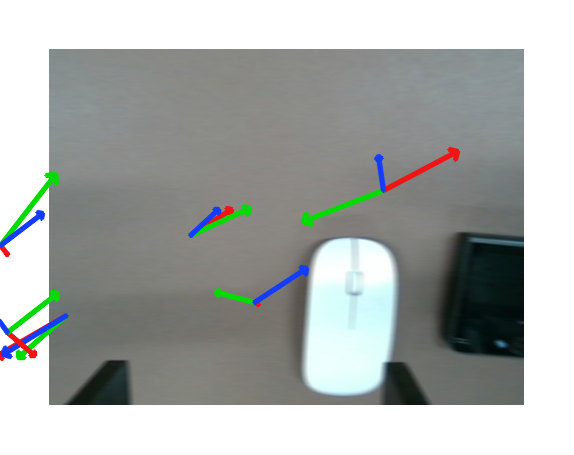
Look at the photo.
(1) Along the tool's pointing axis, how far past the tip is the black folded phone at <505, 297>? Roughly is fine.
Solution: 0.13 metres
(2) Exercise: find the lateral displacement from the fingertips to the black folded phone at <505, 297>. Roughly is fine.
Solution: Right by 0.16 metres
